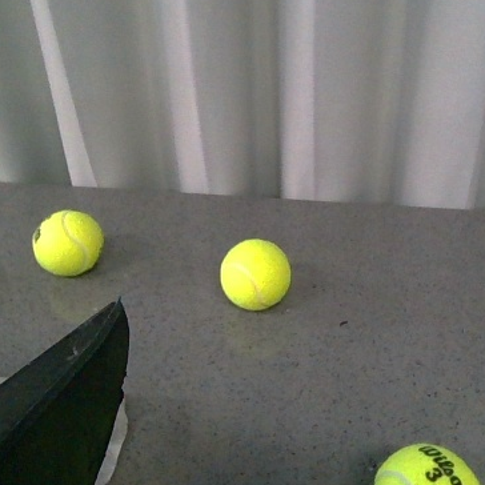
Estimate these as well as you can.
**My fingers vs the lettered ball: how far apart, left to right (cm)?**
right 6.7

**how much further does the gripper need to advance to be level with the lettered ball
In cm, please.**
10.6

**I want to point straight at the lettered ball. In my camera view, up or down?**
down

